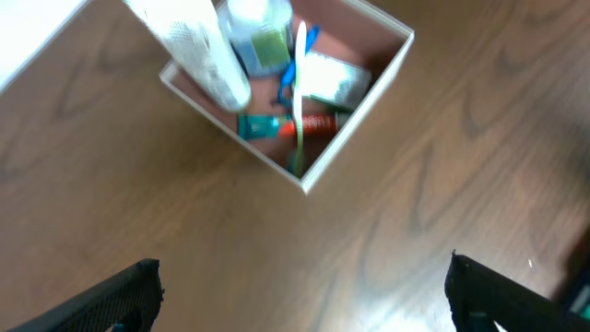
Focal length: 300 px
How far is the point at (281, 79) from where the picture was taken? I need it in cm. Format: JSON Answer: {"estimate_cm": 36}
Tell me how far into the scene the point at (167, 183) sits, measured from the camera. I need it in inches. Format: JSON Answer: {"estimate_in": 15}
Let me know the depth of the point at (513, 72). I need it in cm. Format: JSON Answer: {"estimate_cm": 37}
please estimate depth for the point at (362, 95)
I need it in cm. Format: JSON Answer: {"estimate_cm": 36}
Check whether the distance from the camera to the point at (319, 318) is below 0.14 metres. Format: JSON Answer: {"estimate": false}
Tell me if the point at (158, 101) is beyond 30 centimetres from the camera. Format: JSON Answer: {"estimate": true}
